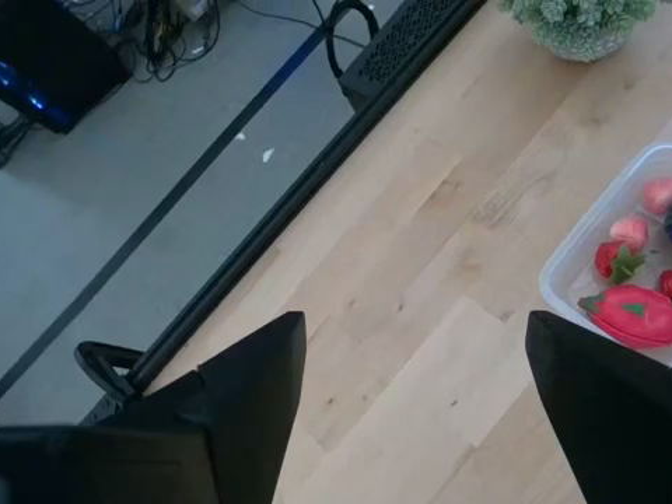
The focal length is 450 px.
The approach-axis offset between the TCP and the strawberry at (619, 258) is 245 mm.
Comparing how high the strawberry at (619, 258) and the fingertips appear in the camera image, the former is higher.
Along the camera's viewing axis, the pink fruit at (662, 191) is 378 mm out.
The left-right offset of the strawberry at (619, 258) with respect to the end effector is 183 mm right.
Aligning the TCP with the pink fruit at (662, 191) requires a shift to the right.
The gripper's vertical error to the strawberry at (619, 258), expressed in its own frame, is 70 mm down.
